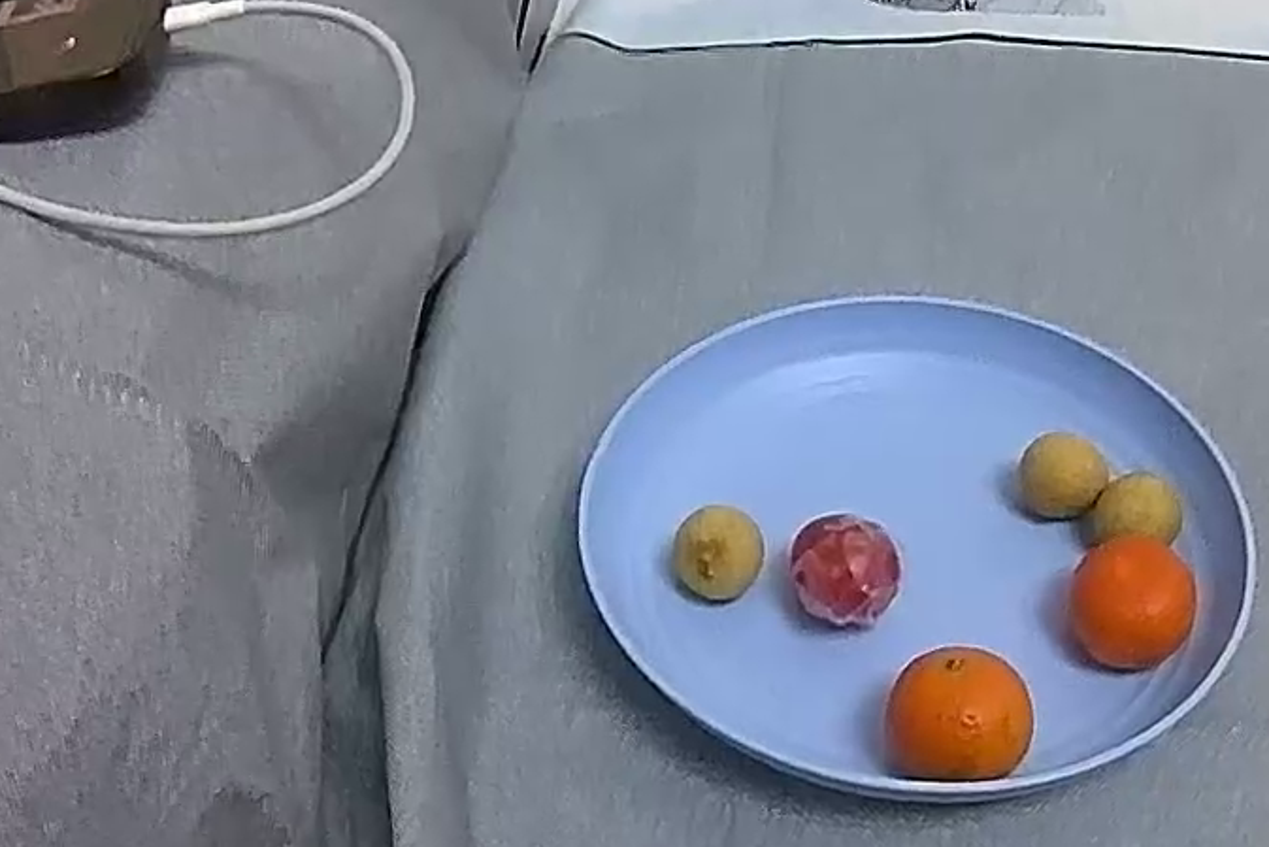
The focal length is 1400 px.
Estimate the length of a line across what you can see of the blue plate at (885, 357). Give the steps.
Actual span ≈ 19.8 cm
Edge pixels: (577, 550), (1256, 550)
Span in the image = 1256 - 577 = 679 px
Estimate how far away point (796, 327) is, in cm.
45.5
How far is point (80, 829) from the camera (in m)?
0.265
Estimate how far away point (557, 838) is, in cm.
36.0
